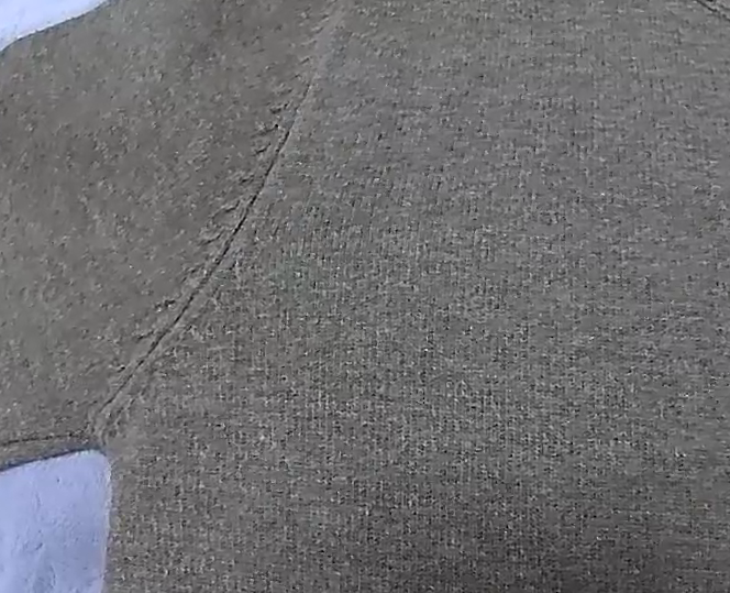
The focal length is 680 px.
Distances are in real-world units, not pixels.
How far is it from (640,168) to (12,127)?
201 millimetres

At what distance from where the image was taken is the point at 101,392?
17.5 cm

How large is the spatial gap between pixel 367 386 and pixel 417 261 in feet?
0.106

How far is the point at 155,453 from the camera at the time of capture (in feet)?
0.541

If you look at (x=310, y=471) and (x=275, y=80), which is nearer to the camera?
(x=310, y=471)

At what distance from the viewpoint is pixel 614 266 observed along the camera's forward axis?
0.153 m

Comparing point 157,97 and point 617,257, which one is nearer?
point 617,257

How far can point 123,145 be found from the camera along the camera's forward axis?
0.196 metres

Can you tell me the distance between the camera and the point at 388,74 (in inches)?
7.27

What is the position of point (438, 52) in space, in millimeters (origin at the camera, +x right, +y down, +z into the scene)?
(18, -69, 183)

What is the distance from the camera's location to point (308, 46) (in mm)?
193

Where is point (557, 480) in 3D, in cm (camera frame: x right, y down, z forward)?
(4.2, 4.0, 14.1)

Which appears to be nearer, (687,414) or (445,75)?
(687,414)

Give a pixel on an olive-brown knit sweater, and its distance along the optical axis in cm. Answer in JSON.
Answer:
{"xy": [586, 329], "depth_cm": 15.1}

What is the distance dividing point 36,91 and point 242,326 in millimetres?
125

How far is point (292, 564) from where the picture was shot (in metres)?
0.149

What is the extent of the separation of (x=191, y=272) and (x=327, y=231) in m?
0.038

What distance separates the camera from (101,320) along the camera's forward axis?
0.181m
